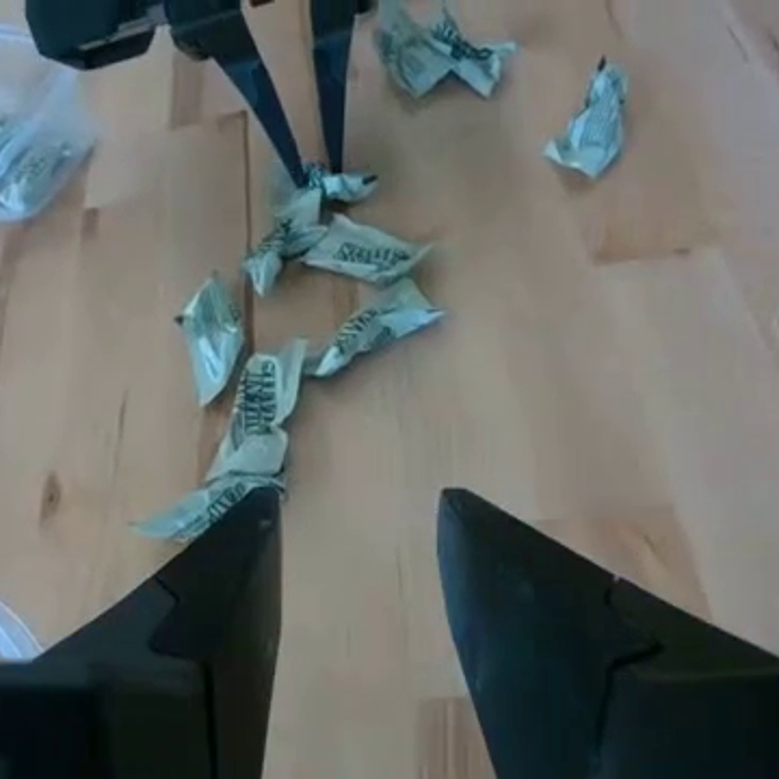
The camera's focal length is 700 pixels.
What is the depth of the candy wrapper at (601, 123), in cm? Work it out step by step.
Real size ≈ 2.1 cm
Endpoints: (581, 111), (625, 139)
Size in pixels = √((625 − 581)² + (139 − 111)²) = 52 px
Depth = focal length × real size / size in pixels = 700 × 2.1 / 52 = 28.3 cm
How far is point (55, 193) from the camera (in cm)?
36.0
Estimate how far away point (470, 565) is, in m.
0.09
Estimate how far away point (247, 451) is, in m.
0.24
